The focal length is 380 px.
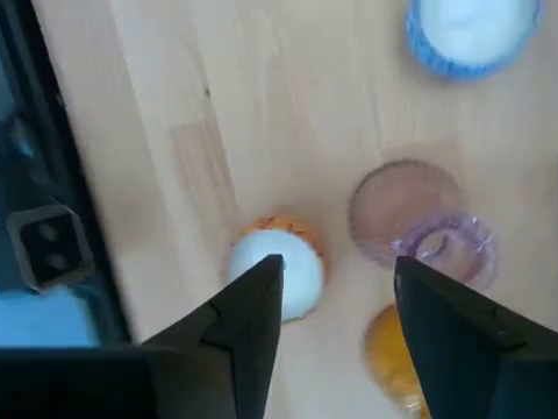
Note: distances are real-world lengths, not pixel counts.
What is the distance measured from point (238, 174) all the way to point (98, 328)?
0.149 metres

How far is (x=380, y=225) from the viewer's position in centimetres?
23.3

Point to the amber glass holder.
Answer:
(385, 348)

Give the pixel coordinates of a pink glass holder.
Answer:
(420,227)

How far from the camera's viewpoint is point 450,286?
0.265 feet

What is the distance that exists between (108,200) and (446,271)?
8.36 inches

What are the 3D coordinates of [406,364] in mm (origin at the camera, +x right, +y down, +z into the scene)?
(73, 89, 212)

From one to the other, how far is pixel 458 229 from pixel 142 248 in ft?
0.653

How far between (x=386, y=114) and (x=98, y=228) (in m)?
0.201

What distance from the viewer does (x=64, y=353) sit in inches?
1.53

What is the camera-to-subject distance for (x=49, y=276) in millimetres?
221

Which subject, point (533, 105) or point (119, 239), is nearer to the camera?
point (533, 105)

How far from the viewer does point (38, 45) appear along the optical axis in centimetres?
24.7

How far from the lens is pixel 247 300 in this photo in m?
0.077

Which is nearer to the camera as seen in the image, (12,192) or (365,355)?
(12,192)

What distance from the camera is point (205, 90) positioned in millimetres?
235

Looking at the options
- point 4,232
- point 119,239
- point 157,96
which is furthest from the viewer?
point 119,239

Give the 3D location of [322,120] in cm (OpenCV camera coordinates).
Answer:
(2.7, -5.4, 22.7)

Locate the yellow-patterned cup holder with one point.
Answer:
(302,274)

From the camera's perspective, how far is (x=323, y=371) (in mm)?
257
